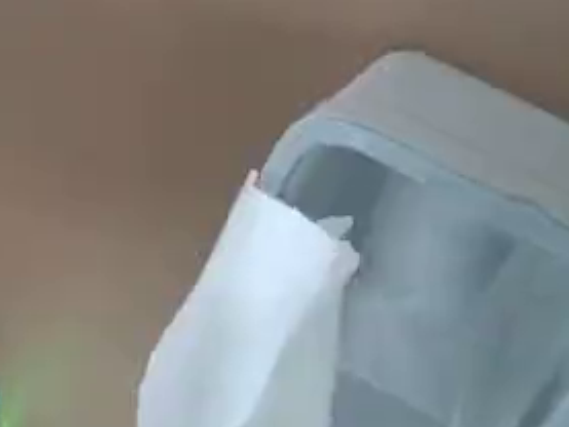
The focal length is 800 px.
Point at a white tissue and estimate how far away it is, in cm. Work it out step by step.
Location: (233, 417)
Edges: (145, 378), (328, 401)
Size in the image = √((328 - 145)² + (401 - 378)²) = 184 px
Actual size ≈ 3.7 cm
Depth = focal length · actual size / size in the image = 800 · 3.7 / 184 = 16.1 cm
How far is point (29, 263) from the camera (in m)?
0.483
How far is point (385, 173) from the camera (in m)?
0.351
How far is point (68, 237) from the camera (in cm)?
46.0
